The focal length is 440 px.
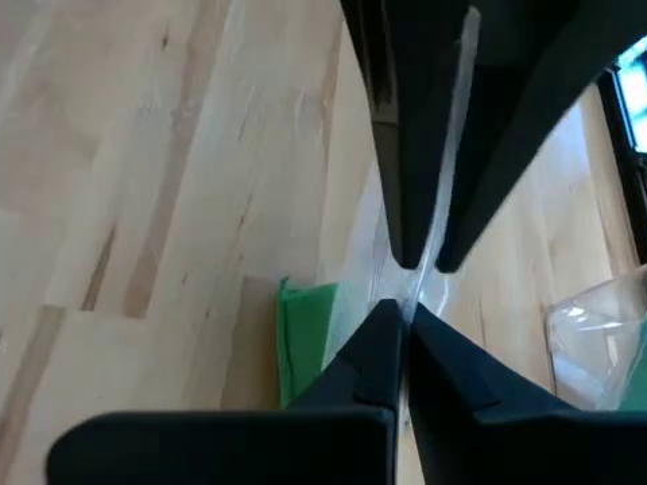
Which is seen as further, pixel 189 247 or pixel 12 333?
pixel 189 247

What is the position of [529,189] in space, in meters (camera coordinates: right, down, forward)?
(0.191, -0.049, 0.389)

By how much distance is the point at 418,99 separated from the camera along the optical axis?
0.261 ft

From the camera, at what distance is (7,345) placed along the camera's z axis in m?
0.195

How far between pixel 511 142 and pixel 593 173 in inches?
17.66

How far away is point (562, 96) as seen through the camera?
81 mm

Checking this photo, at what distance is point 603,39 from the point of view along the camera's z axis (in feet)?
0.249

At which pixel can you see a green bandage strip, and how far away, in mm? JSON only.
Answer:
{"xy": [303, 340], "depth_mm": 238}

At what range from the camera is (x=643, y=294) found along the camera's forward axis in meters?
0.273

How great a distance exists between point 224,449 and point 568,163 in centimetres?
48.6

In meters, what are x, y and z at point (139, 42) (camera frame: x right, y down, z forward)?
(-0.111, -0.122, 0.274)

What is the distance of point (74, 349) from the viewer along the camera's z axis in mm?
203

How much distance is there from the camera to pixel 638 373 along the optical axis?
278 mm

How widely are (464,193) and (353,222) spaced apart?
0.198 metres

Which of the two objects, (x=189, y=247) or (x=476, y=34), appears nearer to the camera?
(x=476, y=34)

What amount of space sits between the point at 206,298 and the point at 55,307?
6.6 centimetres

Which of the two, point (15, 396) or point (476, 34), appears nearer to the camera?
point (476, 34)

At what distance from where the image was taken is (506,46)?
0.084m
